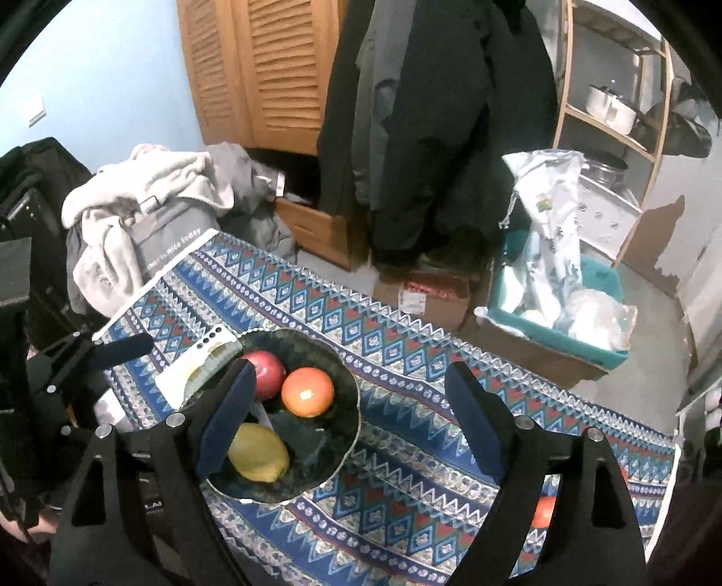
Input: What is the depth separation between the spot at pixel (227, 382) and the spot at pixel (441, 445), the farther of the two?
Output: 7.8 inches behind.
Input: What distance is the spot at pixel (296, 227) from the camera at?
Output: Estimated at 39.1 inches.
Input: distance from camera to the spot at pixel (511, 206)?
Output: Looks like 16.4 inches.
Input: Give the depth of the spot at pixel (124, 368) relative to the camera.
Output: 14.5 inches or so.
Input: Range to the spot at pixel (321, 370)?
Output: It's 14.5 inches away.
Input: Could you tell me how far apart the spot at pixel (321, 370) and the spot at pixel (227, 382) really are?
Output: I get 11.2 inches.
